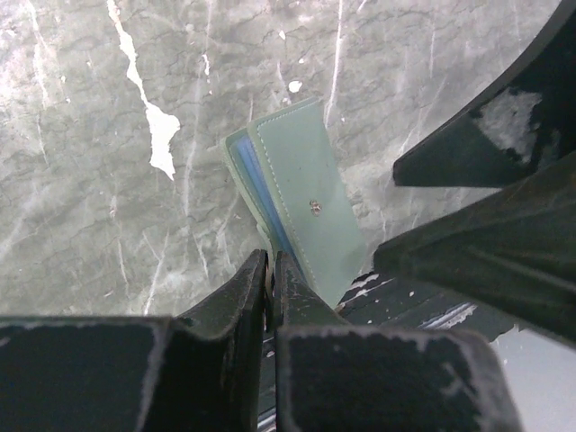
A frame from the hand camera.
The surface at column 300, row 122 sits 17.8 cm from the camera.
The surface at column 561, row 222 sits 10.0 cm from the camera.
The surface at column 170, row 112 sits 18.3 cm from the camera.
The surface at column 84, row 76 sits 16.6 cm from the camera.
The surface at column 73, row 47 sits 16.2 cm from the camera.
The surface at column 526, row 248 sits 11.0 cm from the camera.
